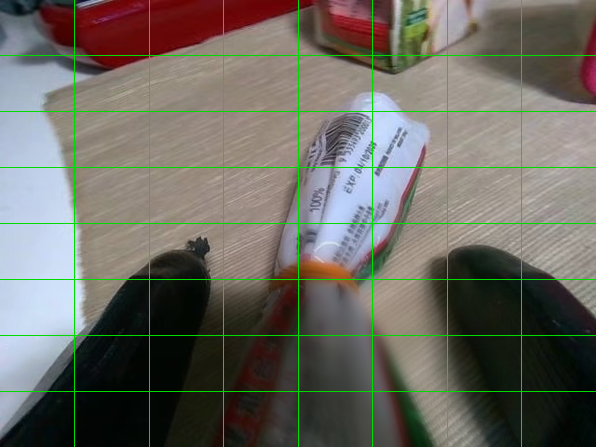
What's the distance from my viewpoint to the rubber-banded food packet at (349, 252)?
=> 8.7 centimetres
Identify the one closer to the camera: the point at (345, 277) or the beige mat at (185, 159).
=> the point at (345, 277)
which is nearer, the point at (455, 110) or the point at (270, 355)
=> the point at (270, 355)
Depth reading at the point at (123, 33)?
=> 24.6 centimetres
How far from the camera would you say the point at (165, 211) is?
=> 14.3 centimetres
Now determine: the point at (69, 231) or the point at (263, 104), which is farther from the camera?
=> the point at (263, 104)
